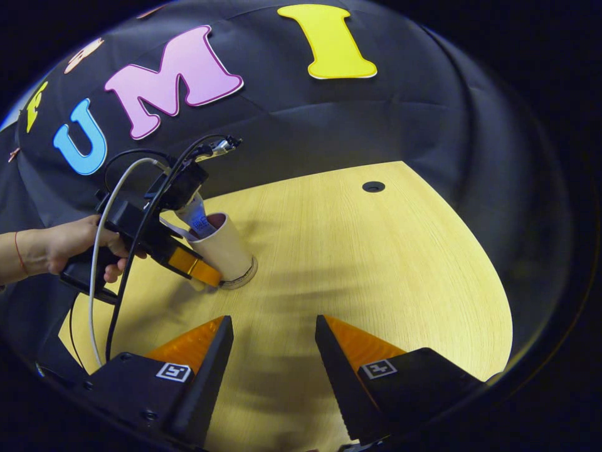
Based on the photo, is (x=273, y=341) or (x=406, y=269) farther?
(x=406, y=269)

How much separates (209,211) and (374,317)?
0.506 meters

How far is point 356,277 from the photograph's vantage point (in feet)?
0.888

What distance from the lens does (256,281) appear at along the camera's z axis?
303 millimetres

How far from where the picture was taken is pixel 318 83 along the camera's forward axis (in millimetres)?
364

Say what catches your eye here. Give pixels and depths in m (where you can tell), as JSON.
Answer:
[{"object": "thin round coaster", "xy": [246, 277], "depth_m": 0.303}, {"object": "toothpaste", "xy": [198, 220]}, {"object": "wooden table", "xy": [369, 270], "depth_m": 0.274}, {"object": "cup", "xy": [227, 249], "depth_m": 0.276}]

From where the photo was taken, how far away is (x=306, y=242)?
1.157ft

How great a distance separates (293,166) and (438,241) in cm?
42.7

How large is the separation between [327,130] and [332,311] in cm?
46.4

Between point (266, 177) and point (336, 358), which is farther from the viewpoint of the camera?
point (266, 177)

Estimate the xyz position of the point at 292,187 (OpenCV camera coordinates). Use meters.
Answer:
(-0.021, -0.117, 0.531)

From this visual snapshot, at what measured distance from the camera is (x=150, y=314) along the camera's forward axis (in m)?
0.269

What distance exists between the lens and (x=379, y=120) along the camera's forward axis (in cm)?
43.9

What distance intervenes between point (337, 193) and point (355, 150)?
175mm

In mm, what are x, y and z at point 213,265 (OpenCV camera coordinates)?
(-129, 68, 276)

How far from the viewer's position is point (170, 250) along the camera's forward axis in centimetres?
21.2

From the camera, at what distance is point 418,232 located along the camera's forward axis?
0.307 metres
